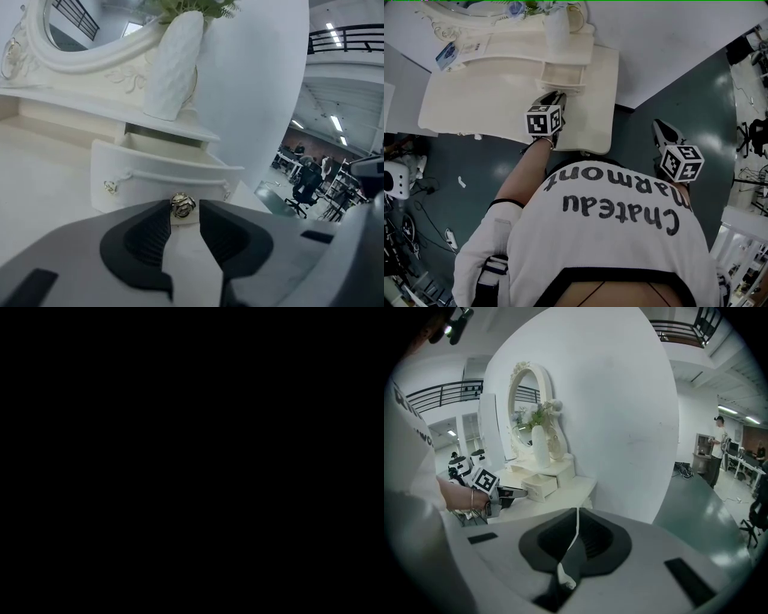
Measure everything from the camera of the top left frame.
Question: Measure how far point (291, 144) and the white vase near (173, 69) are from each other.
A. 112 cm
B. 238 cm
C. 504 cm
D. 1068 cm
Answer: C

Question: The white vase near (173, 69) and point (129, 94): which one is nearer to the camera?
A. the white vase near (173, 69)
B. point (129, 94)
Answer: A

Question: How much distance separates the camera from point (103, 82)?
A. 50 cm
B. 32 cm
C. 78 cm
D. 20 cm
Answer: D

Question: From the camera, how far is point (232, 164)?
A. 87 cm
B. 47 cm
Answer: B

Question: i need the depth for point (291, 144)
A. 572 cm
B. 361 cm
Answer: B

